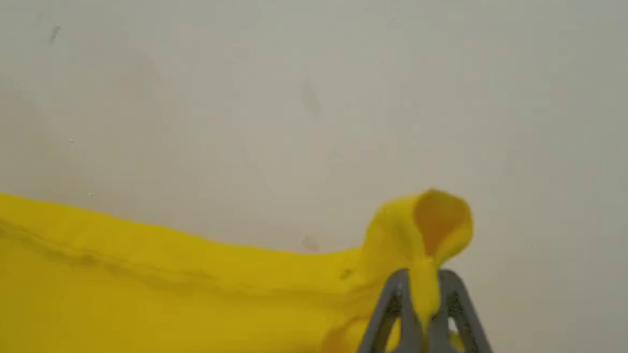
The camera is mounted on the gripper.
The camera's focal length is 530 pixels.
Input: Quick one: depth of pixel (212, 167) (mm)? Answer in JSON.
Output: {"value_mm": 311}
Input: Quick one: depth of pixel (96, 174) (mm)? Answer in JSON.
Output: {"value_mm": 352}
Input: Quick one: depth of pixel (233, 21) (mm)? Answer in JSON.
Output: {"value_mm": 265}
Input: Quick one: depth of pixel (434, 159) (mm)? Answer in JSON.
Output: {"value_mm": 251}
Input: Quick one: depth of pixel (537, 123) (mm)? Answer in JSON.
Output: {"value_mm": 222}
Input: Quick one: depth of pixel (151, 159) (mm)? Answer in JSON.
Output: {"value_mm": 327}
